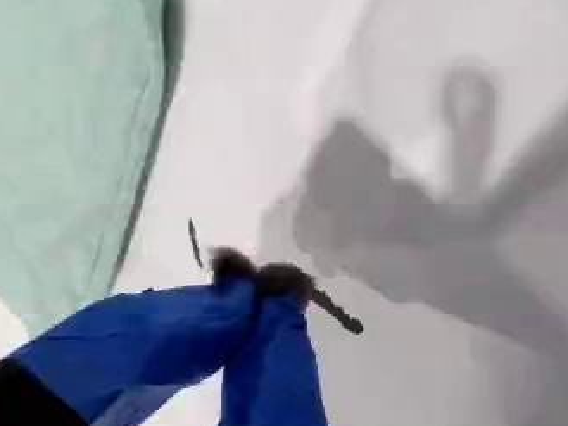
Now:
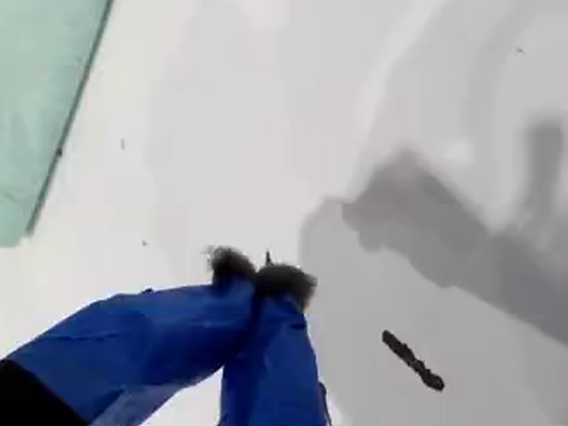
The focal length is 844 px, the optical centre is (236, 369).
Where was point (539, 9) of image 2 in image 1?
out of view
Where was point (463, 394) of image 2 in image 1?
[379, 335]
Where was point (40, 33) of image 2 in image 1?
out of view
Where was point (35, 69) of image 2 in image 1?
out of view
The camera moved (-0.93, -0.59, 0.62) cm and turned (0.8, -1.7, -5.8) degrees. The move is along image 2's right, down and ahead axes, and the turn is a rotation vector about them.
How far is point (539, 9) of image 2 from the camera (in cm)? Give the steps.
Same point in image 1: out of view, so can't triangulate
Estimated depth ≈ 13.3 cm
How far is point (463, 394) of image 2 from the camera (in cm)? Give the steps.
Same point in image 1: (379, 335)
Lens distortion: small
With the camera's turn undone = (379, 335) rotated by (-0.8, 1.7, 5.8) degrees = (407, 363)
Shift in x = 407 − 463 = -56 px
Pixels from centre = 407 − 236 = 171 px
Depth = (focal length × move right − pixels from centre × move ahead) ÷ shift = (844 × (-0.93) − 171 × 0.62) ÷ (-56) = (-784.92 − 106.02) ÷ (-56) = -890.94 ÷ (-56) = 15.9 cm
